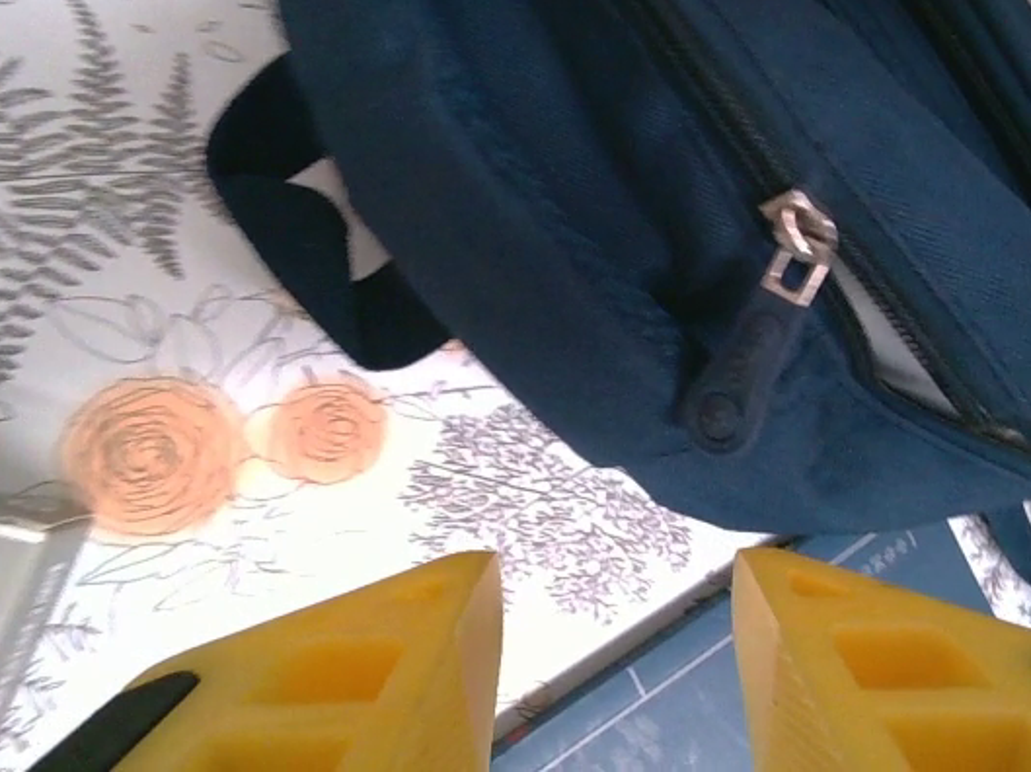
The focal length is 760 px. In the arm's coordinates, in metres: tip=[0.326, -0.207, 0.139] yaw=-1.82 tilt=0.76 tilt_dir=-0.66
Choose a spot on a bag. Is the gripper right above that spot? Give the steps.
Bag: at (768, 147)
Spot straight below the gripper: (457, 529)
Gap right in the image ≈ 0.027 m
Gap up in the image ≈ 0.064 m
Image right, in the arm's axes = (cos(yaw), sin(yaw)) = (cos(-1.82), sin(-1.82)) = (-0.247, -0.969)
Image up, in the arm's axes = (-sin(yaw), cos(yaw)) = (0.969, -0.247)
Move = gap right * image right + gap up * image up = 0.027 * (-0.247, -0.969) + 0.064 * (0.969, -0.247) = (0.055, -0.042) m
Target = tip + move = (0.326, -0.207) + (0.055, -0.042) = (0.381, -0.249) m
Length of the move = sqrt(0.055^2 + (-0.042)^2) = 0.069 m
Lined up (within 0.02 m)? 0.069 >= 0.02, so no
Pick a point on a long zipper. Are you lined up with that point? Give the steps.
Long zipper: at (725, 402)
Spot straight below the gripper: (457, 529)
Gap right in the image ≈ 0.028 m
Gap up in the image ≈ 0.026 m
Image right, in the arm's axes = (cos(yaw), sin(yaw)) = (cos(-1.82), sin(-1.82)) = (-0.247, -0.969)
Image up, in the arm's axes = (-sin(yaw), cos(yaw)) = (0.969, -0.247)
Move = gap right * image right + gap up * image up = 0.028 * (-0.247, -0.969) + 0.026 * (0.969, -0.247) = (0.018, -0.034) m
Target = tip + move = (0.326, -0.207) + (0.018, -0.034) = (0.344, -0.241) m
Length of the move = sqrt(0.018^2 + (-0.034)^2) = 0.038 m
Lined up (within 0.02 m)? 0.038 >= 0.02, so no
